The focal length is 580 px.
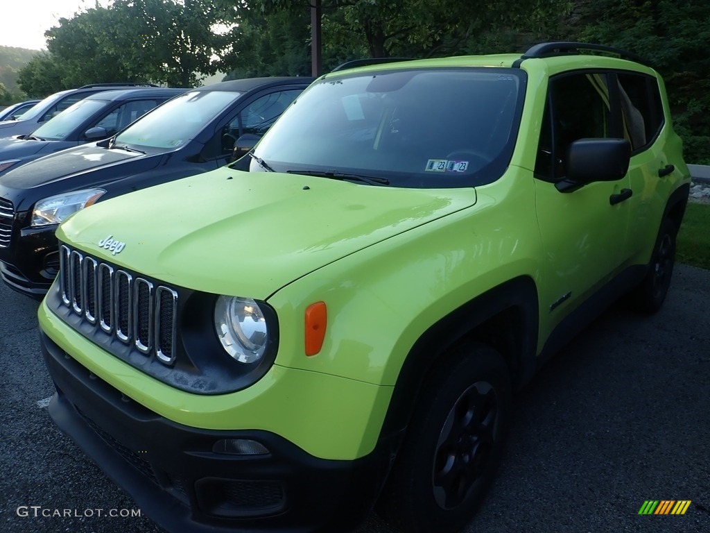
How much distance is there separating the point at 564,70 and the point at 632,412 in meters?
1.85

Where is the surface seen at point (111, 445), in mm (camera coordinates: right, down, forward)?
(-871, 642, 2078)

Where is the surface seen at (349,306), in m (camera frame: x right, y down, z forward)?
(-0.02, 0.12, 1.69)

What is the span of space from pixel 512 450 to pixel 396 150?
1565mm

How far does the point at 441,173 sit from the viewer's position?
253 cm

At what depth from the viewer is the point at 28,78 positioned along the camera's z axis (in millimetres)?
42562

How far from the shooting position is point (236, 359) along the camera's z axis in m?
1.74

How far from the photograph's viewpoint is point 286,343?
1616 millimetres

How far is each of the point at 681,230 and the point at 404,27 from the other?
6.87 m

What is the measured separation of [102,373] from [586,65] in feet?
9.15

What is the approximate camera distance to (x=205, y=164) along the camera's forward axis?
4988mm

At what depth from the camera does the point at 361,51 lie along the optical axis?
17.6m

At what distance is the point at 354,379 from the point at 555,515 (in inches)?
51.6

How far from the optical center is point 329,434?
65.0 inches

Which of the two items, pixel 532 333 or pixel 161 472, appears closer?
pixel 161 472

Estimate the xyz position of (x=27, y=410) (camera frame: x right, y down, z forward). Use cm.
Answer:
(-183, 80, 323)

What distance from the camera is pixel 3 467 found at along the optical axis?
272cm

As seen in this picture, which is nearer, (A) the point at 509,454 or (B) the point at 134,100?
(A) the point at 509,454

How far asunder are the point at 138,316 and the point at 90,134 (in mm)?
5131

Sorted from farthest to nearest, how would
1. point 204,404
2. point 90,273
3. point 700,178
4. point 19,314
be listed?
point 700,178
point 19,314
point 90,273
point 204,404

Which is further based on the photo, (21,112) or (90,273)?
(21,112)

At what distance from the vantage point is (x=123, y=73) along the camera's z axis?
34.5 metres

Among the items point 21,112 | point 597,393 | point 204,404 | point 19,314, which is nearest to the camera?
point 204,404
